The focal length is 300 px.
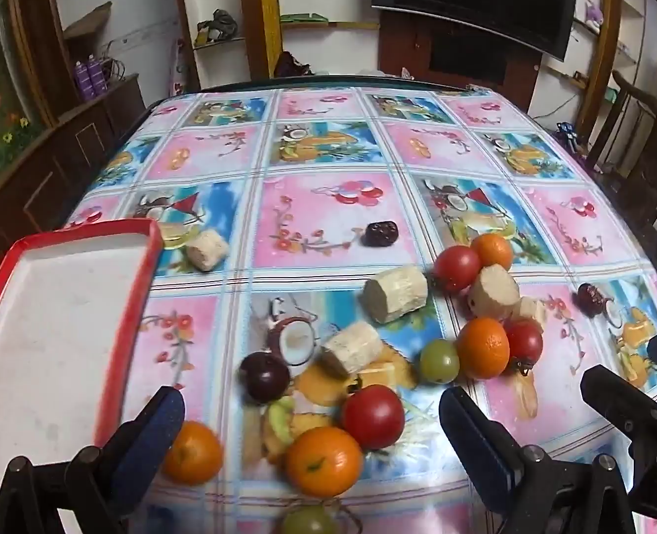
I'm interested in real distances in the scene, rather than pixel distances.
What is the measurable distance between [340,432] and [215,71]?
1.597m

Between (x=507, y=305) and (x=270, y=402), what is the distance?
152 millimetres

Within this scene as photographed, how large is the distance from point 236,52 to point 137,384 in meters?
1.511

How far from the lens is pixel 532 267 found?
0.222m

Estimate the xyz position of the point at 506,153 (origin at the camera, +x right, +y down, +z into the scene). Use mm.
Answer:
(247, -163, 352)

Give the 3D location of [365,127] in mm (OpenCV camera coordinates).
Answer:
(51, -188, 376)

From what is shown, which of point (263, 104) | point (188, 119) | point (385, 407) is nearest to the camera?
point (385, 407)

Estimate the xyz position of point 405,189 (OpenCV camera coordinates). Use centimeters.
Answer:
(7.4, -7.5, 27.9)

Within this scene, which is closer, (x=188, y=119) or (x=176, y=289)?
(x=176, y=289)

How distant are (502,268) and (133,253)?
0.941 feet

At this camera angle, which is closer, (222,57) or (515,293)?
(515,293)

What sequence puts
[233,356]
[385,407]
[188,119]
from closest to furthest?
[385,407] → [233,356] → [188,119]

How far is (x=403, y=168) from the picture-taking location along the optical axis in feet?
0.998

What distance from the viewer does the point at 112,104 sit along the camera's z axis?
38.20 inches

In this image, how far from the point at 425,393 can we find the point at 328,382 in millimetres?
57

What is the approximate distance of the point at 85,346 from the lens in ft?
0.531

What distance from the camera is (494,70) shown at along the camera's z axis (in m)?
1.286

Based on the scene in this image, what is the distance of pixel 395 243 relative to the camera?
23.3 cm

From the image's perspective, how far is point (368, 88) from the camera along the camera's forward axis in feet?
1.673

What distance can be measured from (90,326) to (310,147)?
0.286m

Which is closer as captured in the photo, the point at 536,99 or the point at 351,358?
the point at 351,358

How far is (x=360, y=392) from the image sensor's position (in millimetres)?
136

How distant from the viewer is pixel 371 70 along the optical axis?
1328mm
